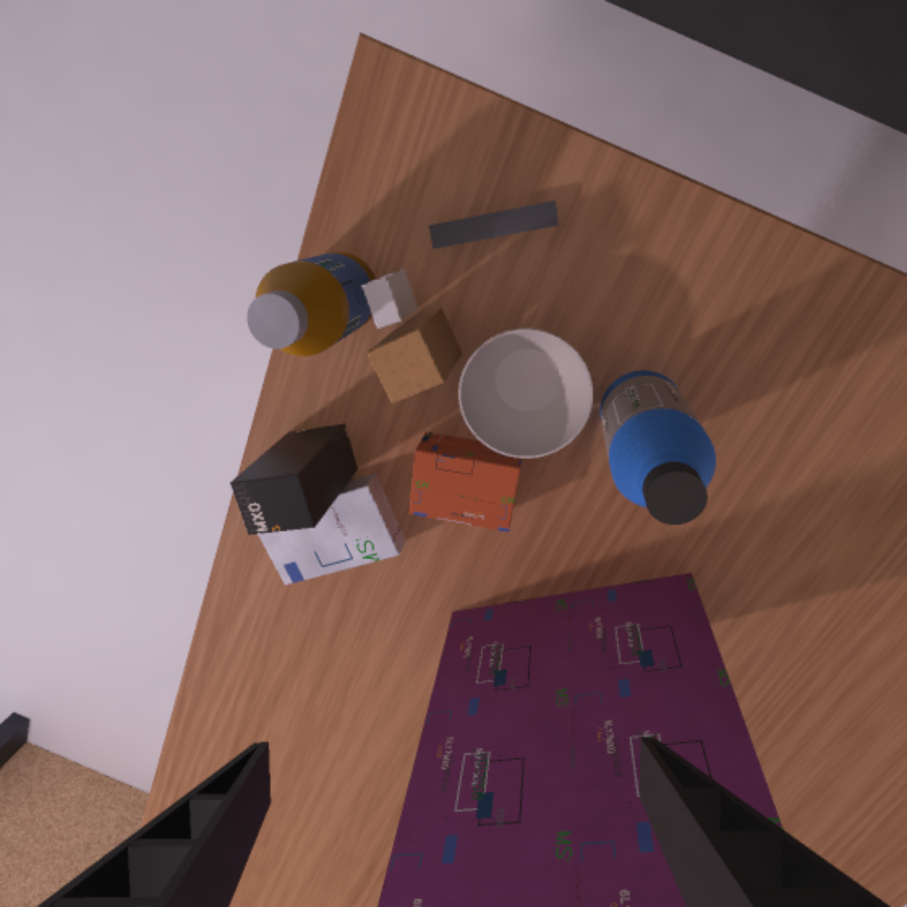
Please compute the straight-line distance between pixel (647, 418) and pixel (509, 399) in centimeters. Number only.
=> 12.8
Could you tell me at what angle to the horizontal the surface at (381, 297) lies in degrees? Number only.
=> 1
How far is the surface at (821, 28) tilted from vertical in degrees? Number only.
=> 0
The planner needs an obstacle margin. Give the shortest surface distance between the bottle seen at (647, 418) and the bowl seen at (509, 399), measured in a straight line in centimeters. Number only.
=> 1.1
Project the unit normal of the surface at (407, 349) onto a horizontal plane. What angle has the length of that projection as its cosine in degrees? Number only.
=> 90
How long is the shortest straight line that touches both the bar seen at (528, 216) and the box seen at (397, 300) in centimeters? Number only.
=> 2.6
